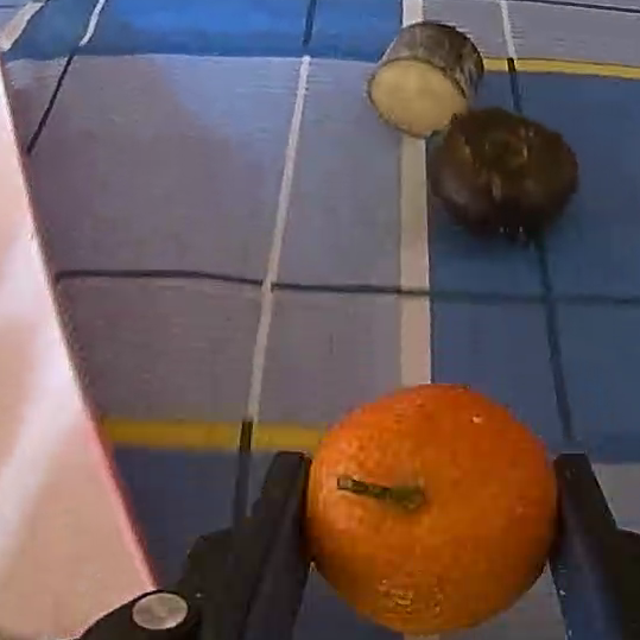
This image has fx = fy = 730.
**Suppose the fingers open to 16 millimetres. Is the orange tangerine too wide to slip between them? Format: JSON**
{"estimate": true}

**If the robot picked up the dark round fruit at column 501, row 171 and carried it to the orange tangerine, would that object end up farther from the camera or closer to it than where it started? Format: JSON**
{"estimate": "closer"}

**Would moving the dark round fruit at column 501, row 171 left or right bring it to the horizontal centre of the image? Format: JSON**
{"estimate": "left"}

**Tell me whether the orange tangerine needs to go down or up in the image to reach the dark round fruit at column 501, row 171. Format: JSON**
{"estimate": "up"}

